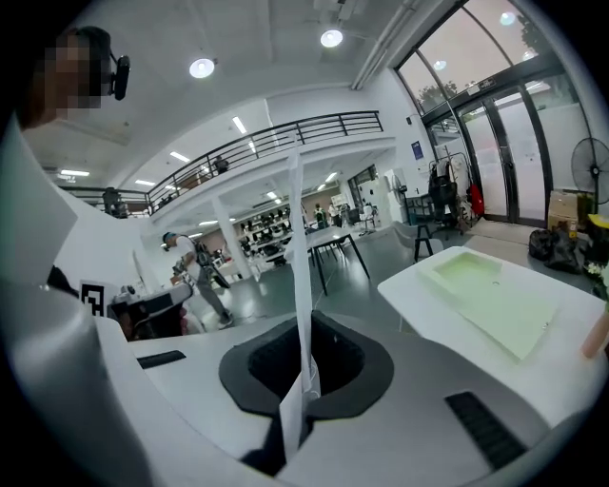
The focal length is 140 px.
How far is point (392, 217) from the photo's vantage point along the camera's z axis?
13.907 ft

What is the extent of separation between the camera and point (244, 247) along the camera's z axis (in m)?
3.92

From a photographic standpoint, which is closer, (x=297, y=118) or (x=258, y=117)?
(x=297, y=118)

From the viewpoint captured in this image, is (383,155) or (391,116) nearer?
(391,116)

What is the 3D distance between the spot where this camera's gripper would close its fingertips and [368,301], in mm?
1738

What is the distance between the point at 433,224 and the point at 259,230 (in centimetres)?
438.2

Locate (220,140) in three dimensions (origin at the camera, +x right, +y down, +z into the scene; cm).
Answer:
(-353.9, -390.8, 434.7)

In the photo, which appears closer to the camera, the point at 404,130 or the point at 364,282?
the point at 364,282

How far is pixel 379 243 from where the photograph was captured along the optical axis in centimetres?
327.8

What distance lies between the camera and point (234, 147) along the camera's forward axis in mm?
3142

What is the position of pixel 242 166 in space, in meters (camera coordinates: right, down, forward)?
(-1.654, -1.767, 3.014)

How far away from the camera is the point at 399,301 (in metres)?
0.49

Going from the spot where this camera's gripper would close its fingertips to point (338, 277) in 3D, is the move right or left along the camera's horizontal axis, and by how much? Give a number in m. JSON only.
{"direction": "right", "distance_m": 0.458}

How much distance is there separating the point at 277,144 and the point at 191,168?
8.295 feet

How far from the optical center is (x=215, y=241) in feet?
17.58

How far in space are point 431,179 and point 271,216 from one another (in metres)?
4.14

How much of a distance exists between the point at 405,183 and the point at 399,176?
288 mm

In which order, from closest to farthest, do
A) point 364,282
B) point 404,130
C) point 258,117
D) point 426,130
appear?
point 364,282 < point 426,130 < point 404,130 < point 258,117

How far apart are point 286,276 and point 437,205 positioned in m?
3.45

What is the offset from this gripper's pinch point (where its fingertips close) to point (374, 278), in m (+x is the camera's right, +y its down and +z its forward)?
(0.932, 0.497, 1.883)

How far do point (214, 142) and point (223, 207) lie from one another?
3465mm

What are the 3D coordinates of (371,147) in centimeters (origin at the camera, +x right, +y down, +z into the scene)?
(166.3, -258.9, 342.3)

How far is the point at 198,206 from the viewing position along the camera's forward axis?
325.5 centimetres

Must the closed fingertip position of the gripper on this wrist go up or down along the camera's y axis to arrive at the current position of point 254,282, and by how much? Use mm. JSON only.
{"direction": "down", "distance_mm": 1043}

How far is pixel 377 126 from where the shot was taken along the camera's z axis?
349.1 cm

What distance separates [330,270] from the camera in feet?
8.86

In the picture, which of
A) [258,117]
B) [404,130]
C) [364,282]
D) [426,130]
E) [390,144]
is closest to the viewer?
[364,282]
